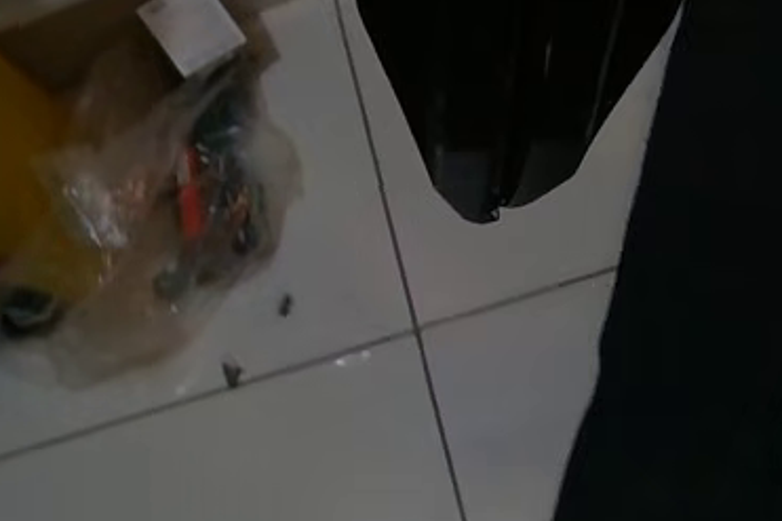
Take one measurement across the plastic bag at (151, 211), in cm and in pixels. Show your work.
True size ≈ 34.1 cm
Opposite edges: (50, 376), (241, 66)
Apparent size = √((241 - 50)² + (376 - 66)²) = 364 px
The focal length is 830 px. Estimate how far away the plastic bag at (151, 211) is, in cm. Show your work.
Depth = focal length × true size / apparent size = 830 × 34.1 / 364 = 77.8 cm
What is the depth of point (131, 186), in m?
0.706
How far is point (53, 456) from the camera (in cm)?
69.3
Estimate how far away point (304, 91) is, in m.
0.804
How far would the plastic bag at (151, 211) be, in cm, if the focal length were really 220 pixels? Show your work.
Depth = focal length × true size / apparent size = 220 × 34.1 / 364 = 20.6 cm
